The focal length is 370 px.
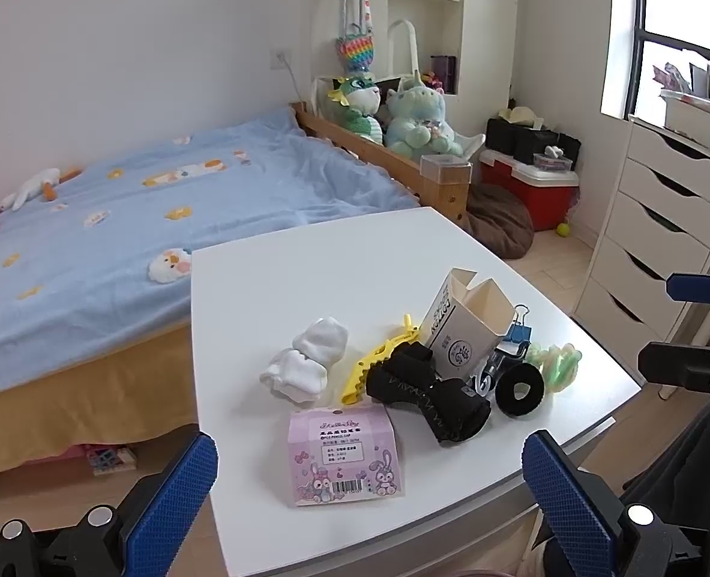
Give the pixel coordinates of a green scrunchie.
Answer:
(558, 362)

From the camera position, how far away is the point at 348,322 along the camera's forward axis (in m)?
0.320

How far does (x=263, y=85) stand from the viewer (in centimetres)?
135.0

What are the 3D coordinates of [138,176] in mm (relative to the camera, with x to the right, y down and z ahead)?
(-734, -402, 1066)

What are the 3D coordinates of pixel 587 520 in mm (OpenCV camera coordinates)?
(53, 51, 58)

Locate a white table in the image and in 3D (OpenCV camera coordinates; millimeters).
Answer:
(341, 251), at (-15, -42, 423)

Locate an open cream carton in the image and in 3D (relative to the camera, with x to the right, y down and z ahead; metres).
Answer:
[464, 327], at (0.071, 0.024, 0.231)

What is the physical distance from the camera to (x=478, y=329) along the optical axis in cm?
22.3

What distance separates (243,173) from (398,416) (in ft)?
3.009

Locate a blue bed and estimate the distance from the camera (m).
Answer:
[83,251], 0.640 m

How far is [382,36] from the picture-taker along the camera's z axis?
123.8 centimetres

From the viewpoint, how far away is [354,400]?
0.817 feet

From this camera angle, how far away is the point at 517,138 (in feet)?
4.837

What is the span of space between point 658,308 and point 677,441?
66.6 centimetres

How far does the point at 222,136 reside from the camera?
50.92 inches

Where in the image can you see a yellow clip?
(380, 357)

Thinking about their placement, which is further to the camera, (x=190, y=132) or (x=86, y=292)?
(x=190, y=132)

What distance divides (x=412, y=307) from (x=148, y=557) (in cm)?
30.2

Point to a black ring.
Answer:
[521, 389]

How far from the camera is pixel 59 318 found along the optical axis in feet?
1.435

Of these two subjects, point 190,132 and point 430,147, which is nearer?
point 430,147

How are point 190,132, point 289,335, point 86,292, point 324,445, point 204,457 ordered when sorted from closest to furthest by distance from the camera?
point 204,457
point 324,445
point 289,335
point 86,292
point 190,132

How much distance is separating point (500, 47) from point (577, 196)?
0.816 m
